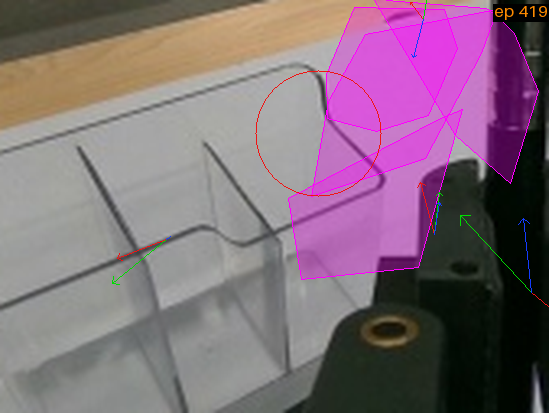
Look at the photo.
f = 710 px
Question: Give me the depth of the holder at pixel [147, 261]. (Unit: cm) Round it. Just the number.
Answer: 21

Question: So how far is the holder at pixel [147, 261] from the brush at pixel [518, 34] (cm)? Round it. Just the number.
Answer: 15

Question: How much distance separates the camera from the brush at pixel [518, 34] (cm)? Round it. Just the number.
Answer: 8

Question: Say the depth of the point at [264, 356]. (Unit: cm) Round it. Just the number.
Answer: 27

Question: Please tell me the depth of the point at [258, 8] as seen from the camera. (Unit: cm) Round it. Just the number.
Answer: 54

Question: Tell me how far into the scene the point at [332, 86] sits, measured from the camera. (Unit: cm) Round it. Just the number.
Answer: 43

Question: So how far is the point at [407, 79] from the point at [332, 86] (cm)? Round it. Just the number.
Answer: 5

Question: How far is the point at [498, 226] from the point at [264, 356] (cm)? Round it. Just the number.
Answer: 19

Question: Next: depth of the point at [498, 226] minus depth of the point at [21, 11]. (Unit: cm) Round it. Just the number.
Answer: -162

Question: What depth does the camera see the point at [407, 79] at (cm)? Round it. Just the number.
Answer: 43

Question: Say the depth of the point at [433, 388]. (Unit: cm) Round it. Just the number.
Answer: 6

